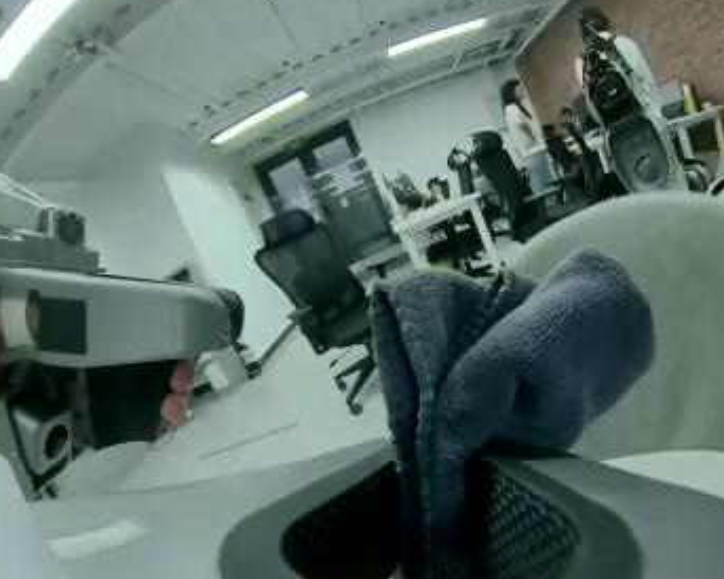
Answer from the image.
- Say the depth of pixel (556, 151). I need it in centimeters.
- 302 centimeters.
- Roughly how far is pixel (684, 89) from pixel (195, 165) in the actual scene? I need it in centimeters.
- 489 centimeters.
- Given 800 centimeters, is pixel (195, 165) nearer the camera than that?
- Yes.
